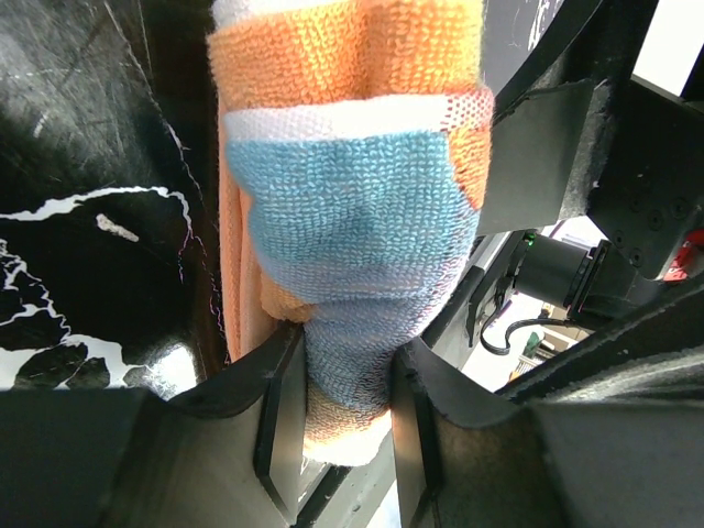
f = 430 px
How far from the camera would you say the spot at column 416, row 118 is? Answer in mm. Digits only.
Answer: 76
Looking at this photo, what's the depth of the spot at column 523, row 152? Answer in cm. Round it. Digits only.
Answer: 14
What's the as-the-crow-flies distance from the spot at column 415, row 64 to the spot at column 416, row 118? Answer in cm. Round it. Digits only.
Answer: 1
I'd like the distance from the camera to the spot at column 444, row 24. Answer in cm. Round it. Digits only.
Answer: 7
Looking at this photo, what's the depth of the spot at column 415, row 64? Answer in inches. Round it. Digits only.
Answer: 3
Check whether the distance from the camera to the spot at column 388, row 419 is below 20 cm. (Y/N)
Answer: Y
